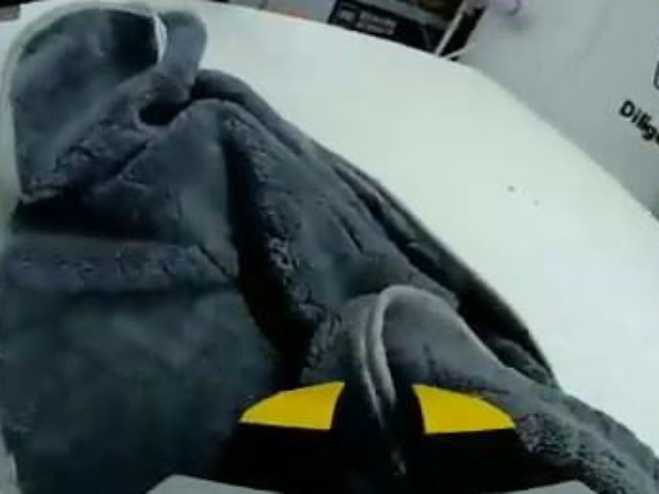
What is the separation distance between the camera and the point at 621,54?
5.901ft

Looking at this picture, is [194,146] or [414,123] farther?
[414,123]

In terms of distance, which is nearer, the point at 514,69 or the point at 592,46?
the point at 592,46

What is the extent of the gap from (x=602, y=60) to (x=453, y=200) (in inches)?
97.37

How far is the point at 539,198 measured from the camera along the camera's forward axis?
42.4 centimetres

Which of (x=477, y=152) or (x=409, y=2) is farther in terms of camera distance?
(x=409, y=2)

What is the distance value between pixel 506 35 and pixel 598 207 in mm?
2294

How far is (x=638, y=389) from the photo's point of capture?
22.8 centimetres

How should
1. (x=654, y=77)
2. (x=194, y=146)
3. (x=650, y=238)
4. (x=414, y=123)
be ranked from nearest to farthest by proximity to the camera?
(x=194, y=146)
(x=414, y=123)
(x=650, y=238)
(x=654, y=77)

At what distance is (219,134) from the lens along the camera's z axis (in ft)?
0.58

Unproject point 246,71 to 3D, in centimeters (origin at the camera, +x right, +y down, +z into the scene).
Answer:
(-8.4, -16.7, 36.1)

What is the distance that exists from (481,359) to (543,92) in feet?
8.76

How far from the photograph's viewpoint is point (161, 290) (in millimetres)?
149

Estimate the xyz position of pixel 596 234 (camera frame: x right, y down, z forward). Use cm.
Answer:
(33.2, -0.8, 42.9)

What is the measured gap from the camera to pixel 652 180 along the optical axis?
1.86 m

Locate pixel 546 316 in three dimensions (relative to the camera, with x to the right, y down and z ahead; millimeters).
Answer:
(151, 53, 254)

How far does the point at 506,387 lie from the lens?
130 mm

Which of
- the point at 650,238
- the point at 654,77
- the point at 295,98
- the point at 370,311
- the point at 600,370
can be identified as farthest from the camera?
the point at 654,77

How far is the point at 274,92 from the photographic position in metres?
0.35

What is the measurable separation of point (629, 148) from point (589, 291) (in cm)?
237.1

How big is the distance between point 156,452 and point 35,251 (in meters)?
0.09

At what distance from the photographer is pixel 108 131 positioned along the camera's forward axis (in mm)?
144

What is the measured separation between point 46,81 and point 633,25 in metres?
2.79
